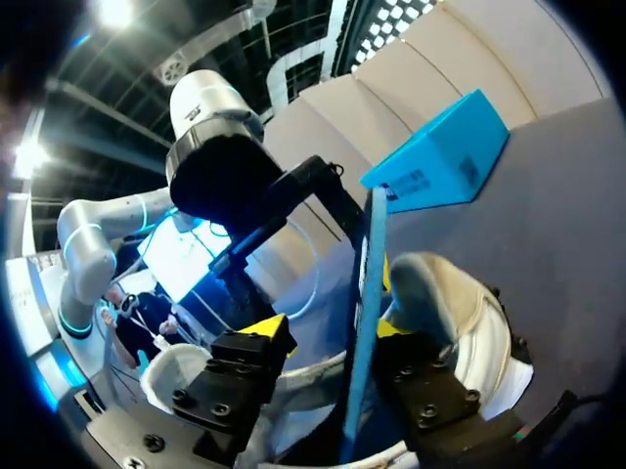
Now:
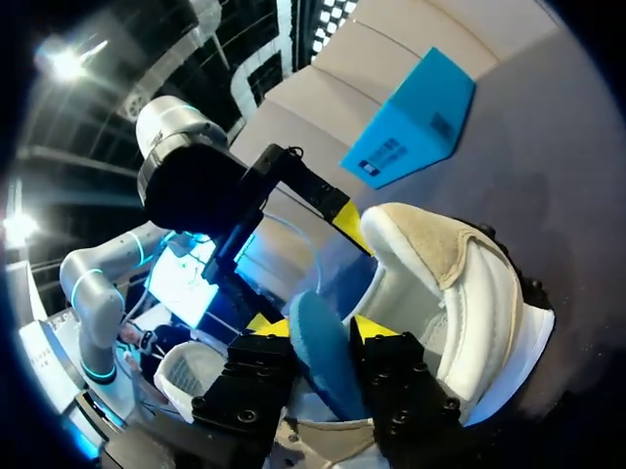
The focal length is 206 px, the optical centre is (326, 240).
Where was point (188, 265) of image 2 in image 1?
[185, 239]
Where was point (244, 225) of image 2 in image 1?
[265, 228]
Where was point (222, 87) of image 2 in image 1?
[259, 74]
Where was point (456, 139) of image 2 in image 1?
[480, 185]
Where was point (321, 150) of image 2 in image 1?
[342, 161]
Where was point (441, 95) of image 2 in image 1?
[476, 139]
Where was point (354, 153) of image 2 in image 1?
[377, 174]
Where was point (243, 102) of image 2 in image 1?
[275, 93]
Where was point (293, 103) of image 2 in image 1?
[326, 107]
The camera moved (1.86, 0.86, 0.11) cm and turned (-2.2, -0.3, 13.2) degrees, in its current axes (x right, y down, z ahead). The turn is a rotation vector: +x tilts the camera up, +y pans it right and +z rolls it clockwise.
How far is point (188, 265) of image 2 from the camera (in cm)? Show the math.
In image 1: (185, 239)
Lens distortion: too large to triangulate
Depth ≈ 149.9 cm
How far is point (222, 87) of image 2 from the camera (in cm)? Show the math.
In image 1: (259, 74)
Lens distortion: too large to triangulate
Depth ≈ 356.2 cm
